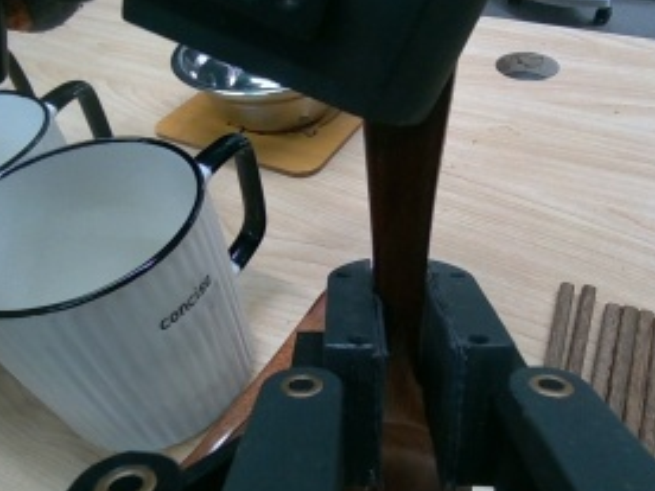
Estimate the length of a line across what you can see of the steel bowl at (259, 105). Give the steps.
Real size ~ 9.4 cm
Opposite edges: (174, 70), (308, 125)
Size in the image = sqrt((308 - 174)**2 + (125 - 70)**2) = 145 px
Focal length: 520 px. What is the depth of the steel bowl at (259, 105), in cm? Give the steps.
Depth = focal length * real size / size in the image = 520 * 9.4 / 145 = 33.7 cm
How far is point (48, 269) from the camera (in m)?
0.20
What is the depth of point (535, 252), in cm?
27.5
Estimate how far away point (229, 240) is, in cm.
29.6
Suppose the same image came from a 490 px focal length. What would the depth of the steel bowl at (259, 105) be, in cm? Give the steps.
Depth = focal length * real size / size in the image = 490 * 9.4 / 145 = 31.8 cm
